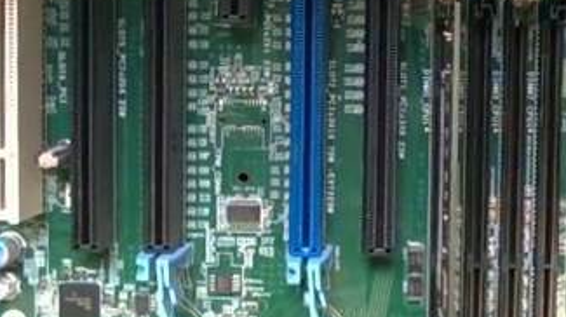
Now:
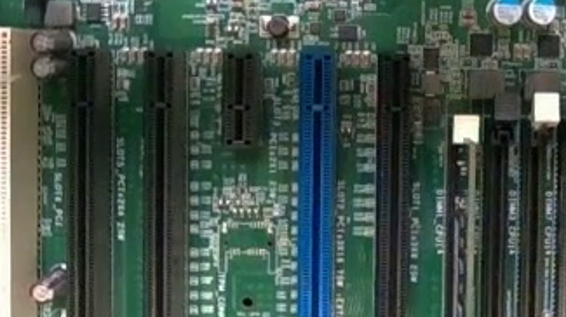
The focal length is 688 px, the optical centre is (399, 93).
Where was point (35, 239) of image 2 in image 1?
[40, 115]
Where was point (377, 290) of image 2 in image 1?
[366, 165]
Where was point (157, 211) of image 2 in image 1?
[157, 86]
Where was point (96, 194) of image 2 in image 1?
[99, 70]
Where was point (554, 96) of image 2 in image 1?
out of view
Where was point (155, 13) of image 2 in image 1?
out of view
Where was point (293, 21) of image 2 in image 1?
out of view
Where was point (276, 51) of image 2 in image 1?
out of view
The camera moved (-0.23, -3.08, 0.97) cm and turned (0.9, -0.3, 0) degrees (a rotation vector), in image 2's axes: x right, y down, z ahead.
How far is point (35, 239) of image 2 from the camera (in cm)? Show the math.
Same point in image 1: (40, 115)
Lens distortion: small
With the camera's turn undone = (40, 115) rotated by (-0.9, 0.3, 0) degrees = (44, 126)
Shift in y = 126 - 239 = -113 px
Pixels from centre = 126 - 93 = 33 px
Depth = (focal length * move down - pixels from centre * move ahead) / shift = (688 * (-3.08) - 33 * 0.97) / (-113) = (-2119.04 - 32.01) / (-113) = -2151.05 / (-113) = 19.0 cm
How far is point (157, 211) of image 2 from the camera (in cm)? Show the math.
Same point in image 1: (157, 86)
Lens distortion: small
With the camera's turn undone = (157, 86) rotated by (-0.9, 0.3, 0) degrees = (161, 97)
Shift in y = 97 - 211 = -114 px
Pixels from centre = 97 - 93 = 4 px
Depth = (focal length * move down - pixels from centre * move ahead) / shift = (688 * (-3.08) - 4 * 0.97) / (-114) = (-2119.04 - 3.88) / (-114) = -2122.92 / (-114) = 18.6 cm
